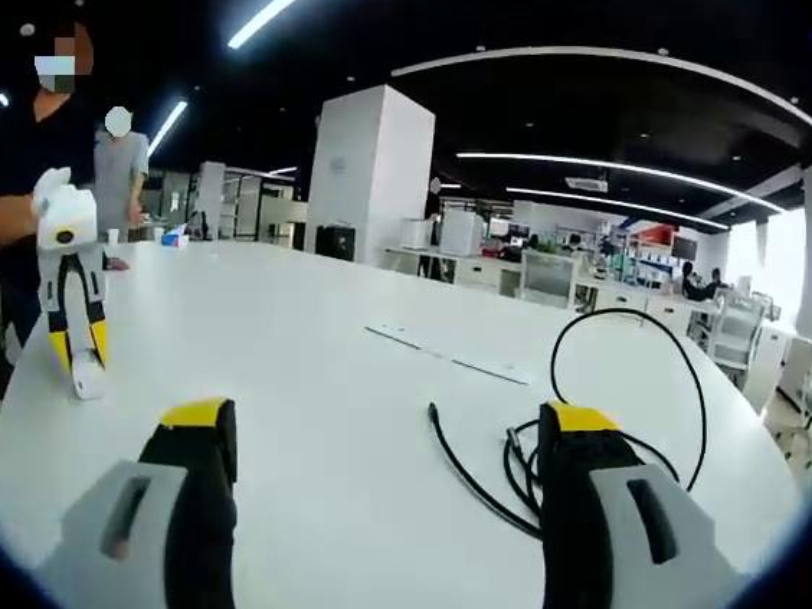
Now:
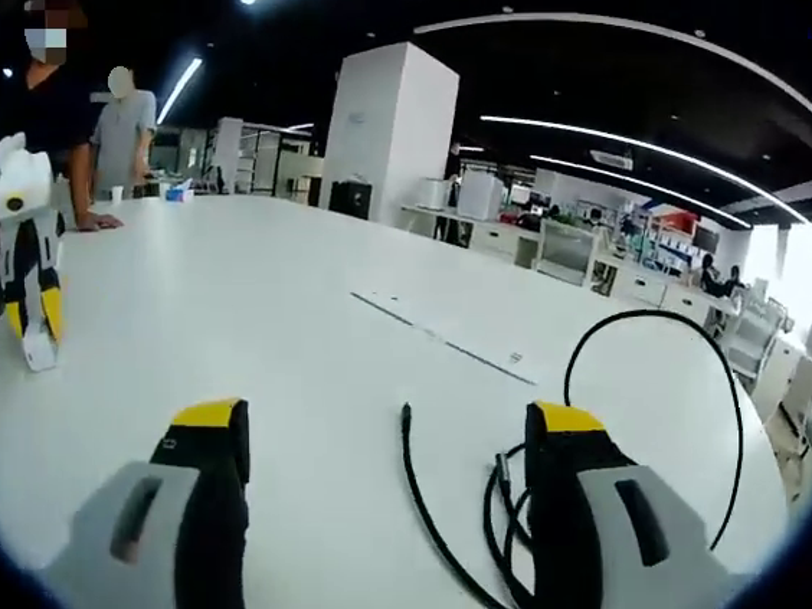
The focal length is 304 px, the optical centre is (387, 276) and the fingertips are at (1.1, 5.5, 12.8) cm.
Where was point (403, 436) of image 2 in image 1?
[435, 425]
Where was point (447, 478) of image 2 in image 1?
[474, 446]
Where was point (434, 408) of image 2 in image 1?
[452, 405]
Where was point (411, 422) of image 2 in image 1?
[437, 415]
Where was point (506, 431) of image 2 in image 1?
[511, 416]
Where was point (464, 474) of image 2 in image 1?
[485, 444]
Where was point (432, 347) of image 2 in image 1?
[440, 365]
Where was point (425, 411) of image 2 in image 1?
[446, 408]
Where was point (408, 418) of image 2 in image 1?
[435, 412]
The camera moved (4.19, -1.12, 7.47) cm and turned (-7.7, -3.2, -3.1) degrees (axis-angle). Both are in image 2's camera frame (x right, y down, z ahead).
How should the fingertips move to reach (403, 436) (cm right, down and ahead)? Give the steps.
Same point in image 1: (435, 425)
Lens distortion: large, but it has little effect on this depth
Corrected for the turn = (435, 425) rotated by (7.7, 3.2, 3.1) degrees = (443, 381)
Disparity in y = 381 - 436 = -55 px
Pixels from centre = 381 - 276 = 105 px
Depth = (focal length · move down - pixels from centre · move ahead) / disparity = (304 · (-1.12) - 105 · 7.47) / (-55) = (-340.48 - 784.35) / (-55) = -1124.83 / (-55) = 20.5 cm
Right of the camera ≈ 1.2 cm
Down from the camera ≈ 12.1 cm
From the fingertips = (right, down, depth) - fingertips = (1.2, 12.1, 20.5) - (1.1, 5.5, 12.8) = (0.1, 6.6, 7.7) cm
Between the fingers? no
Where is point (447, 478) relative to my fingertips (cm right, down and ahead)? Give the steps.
Same point in image 1: (474, 446)
Lens distortion: large, but it has little effect on this depth
Corrected for the turn = (474, 446) rotated by (7.7, 3.2, 3.1) degrees = (479, 403)
Disparity in y = 403 - 478 = -75 px
Pixels from centre = 403 - 276 = 127 px
Depth = (focal length · move down - pixels from centre · move ahead) / disparity = (304 · (-1.12) - 127 · 7.47) / (-75) = (-340.48 - 948.69) / (-75) = -1289.17 / (-75) = 17.2 cm
Right of the camera ≈ 4.1 cm
Down from the camera ≈ 13.9 cm
From the fingertips = (right, down, depth) - fingertips = (4.1, 13.9, 17.2) - (1.1, 5.5, 12.8) = (3.0, 8.4, 4.4) cm
Between the fingers? no
